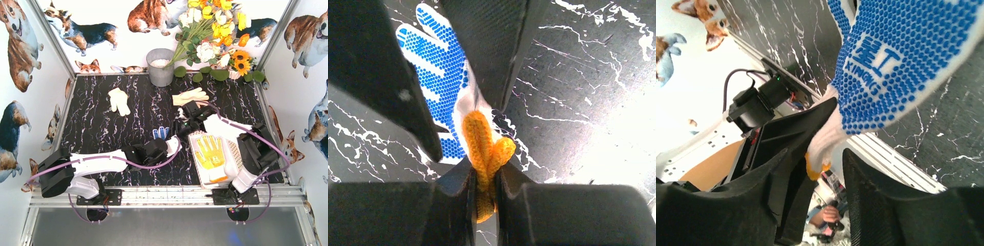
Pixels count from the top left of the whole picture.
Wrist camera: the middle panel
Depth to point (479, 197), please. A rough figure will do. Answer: approx. 4in
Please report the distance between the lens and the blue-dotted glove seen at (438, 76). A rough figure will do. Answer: approx. 8in
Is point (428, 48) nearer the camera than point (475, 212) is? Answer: no
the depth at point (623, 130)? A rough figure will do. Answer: approx. 7in
